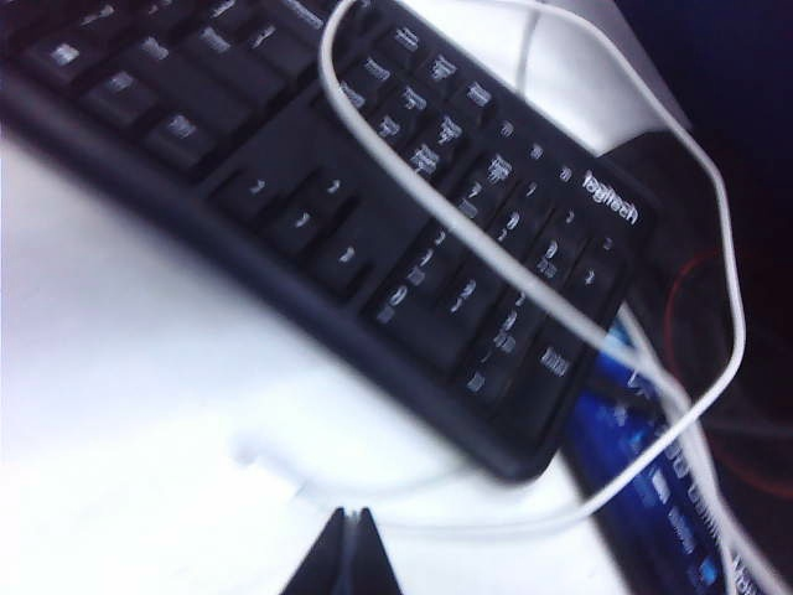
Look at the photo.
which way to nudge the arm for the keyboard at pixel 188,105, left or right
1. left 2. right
1
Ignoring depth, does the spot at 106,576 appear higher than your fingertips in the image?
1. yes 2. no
2
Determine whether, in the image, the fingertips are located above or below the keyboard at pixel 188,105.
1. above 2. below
2
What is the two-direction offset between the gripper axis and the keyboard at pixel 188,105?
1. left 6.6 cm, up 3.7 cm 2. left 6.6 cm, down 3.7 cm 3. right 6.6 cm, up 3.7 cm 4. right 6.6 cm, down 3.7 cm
1
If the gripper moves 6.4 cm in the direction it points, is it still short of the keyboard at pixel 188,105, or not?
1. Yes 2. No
1
